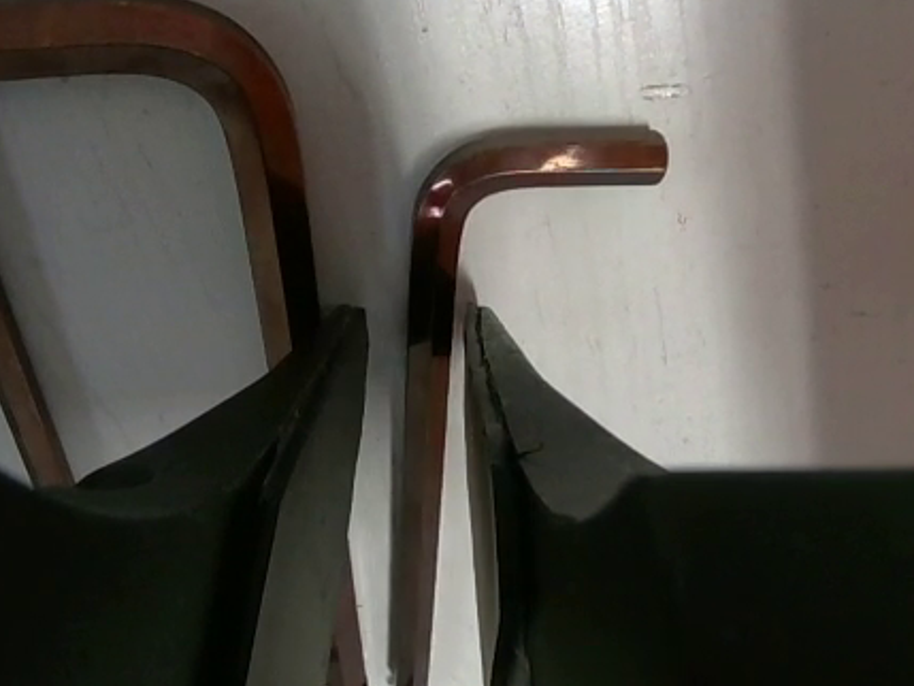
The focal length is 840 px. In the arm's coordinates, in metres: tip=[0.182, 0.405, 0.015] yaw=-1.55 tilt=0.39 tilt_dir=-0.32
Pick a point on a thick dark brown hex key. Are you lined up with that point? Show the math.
Thick dark brown hex key: pixel (601, 156)
Where the gripper would land: (412, 325)
Gap right in the image ≈ 0.031 m
Gap up in the image ≈ 0.033 m
Image right, in the arm's axes = (cos(yaw), sin(yaw)) = (cos(-1.55), sin(-1.55)) = (0.021, -1.000)
Image up, in the arm's axes = (-sin(yaw), cos(yaw)) = (1.000, 0.021)
Move = gap right * image right + gap up * image up = 0.031 * (0.021, -1.000) + 0.033 * (1.000, 0.021) = (0.034, -0.030) m
New position = tip + move = (0.182, 0.405) + (0.034, -0.030) = (0.216, 0.375) m
Length of the move = sqrt(0.034^2 + (-0.030)^2) = 0.045 m
Lined up (within 0.02 m)? 0.045 >= 0.02, so no
